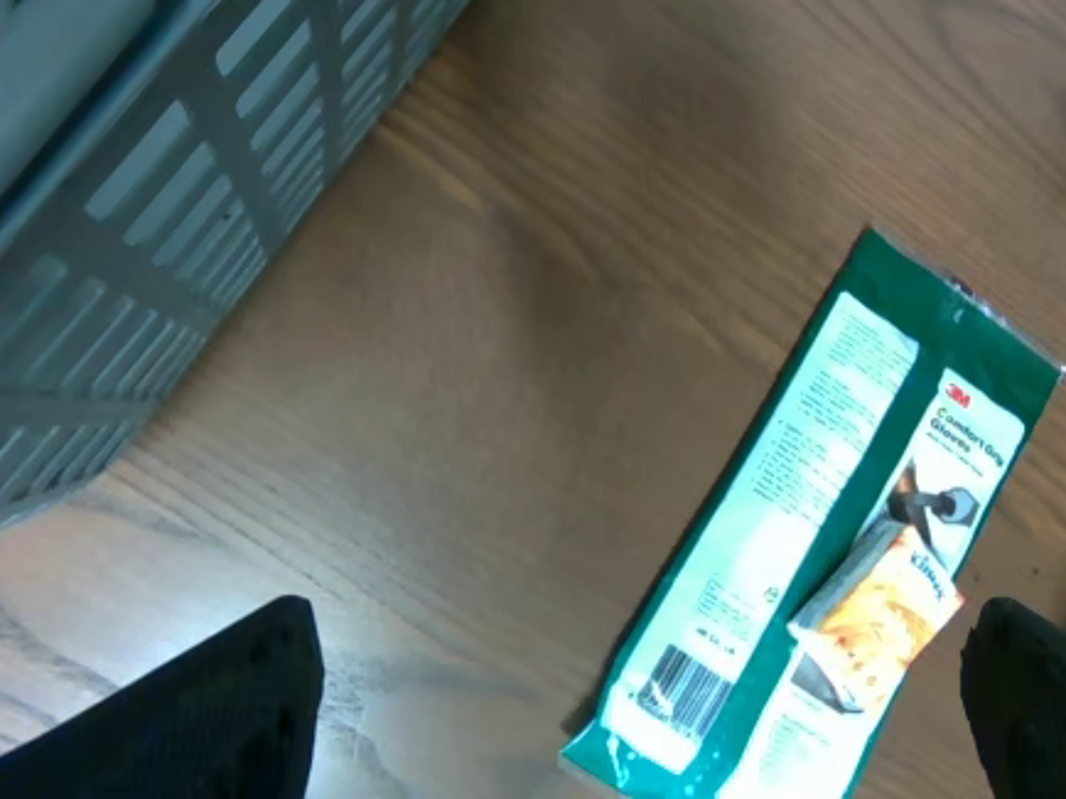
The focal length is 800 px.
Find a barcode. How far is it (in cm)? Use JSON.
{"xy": [681, 699], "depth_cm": 36.0}
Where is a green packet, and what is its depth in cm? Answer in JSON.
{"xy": [912, 392], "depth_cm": 41.5}
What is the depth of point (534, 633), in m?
0.36
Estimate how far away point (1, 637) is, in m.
0.30
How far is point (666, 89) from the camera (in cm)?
40.8
